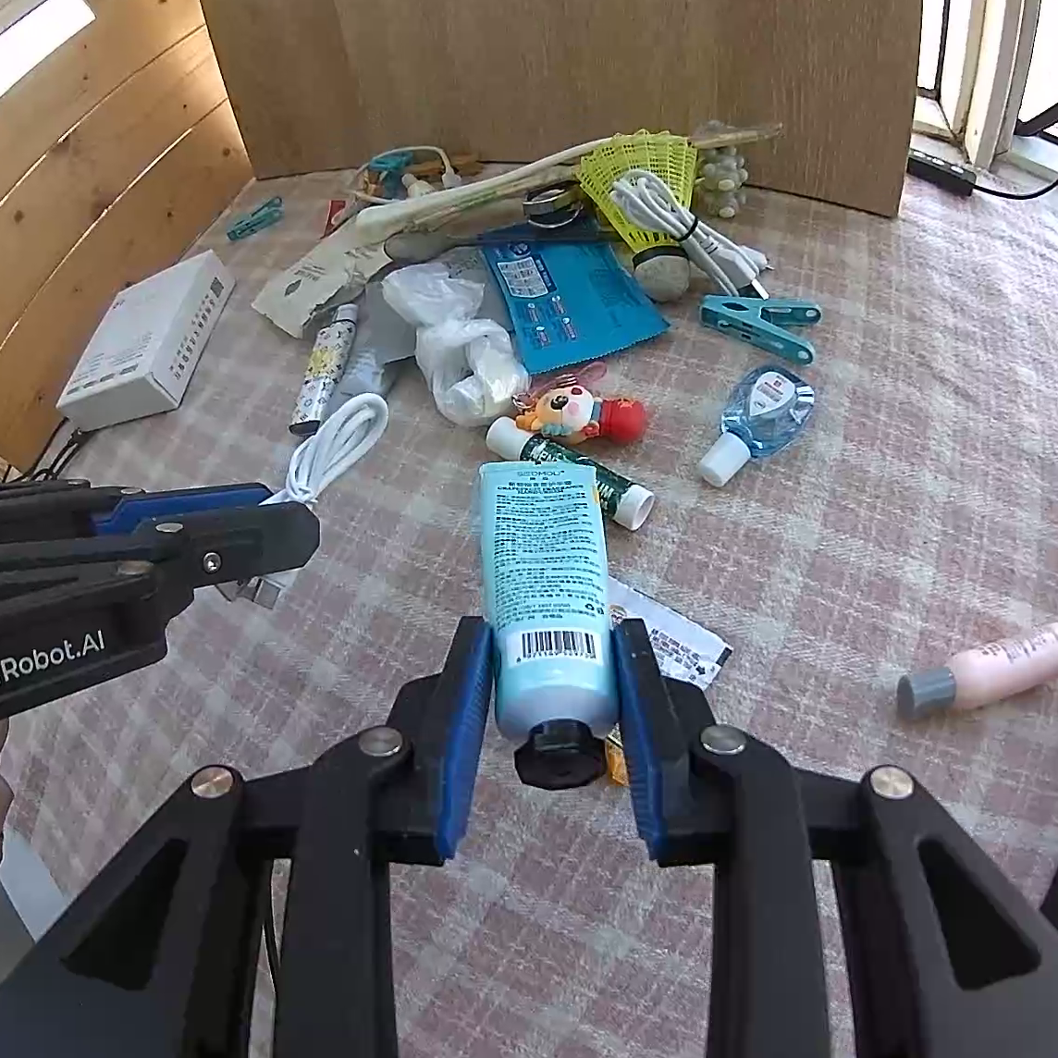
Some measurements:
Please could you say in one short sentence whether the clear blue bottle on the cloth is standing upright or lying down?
The clear blue bottle is lying down.
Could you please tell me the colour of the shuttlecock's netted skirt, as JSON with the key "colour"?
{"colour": "yellow"}
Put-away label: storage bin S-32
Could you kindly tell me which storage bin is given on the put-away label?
The label gives storage bin S-32.
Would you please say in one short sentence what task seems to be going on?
A gripper seems to be picking up or moving a tube from among assorted small items.
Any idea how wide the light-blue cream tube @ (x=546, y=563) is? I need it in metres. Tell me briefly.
roughly 0.024 m
